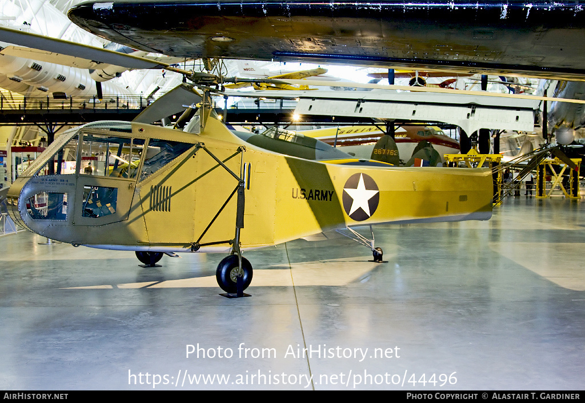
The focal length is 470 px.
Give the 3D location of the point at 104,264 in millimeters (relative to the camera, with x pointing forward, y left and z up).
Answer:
(7996, 3217, -1072)

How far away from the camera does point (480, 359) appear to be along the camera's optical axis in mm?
3797

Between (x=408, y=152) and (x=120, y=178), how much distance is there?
19.3 m

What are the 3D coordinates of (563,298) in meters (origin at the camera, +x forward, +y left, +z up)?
(5.83, -3.39, -1.21)

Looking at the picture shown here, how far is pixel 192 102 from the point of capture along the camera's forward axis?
634 centimetres

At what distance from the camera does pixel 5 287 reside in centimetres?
627

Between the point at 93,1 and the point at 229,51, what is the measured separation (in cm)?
129

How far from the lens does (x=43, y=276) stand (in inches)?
274

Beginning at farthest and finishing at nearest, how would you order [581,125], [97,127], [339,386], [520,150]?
[520,150] → [581,125] → [97,127] → [339,386]

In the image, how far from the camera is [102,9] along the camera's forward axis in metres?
4.00

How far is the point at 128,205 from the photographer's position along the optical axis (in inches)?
225

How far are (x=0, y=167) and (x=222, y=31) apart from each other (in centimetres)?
1713

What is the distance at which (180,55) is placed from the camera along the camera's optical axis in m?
4.87

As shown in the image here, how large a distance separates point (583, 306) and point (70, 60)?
1231cm

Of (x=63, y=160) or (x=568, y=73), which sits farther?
(x=63, y=160)

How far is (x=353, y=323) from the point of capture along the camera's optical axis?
15.7ft

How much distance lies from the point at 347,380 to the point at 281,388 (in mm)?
491

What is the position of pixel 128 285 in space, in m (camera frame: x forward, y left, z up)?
(6.46, 2.27, -1.16)

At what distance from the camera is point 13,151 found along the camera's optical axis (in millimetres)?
19109

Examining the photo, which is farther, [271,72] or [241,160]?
[271,72]

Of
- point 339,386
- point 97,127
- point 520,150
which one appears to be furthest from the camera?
point 520,150

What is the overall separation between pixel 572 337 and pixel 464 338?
103cm

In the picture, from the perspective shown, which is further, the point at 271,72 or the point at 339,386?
the point at 271,72
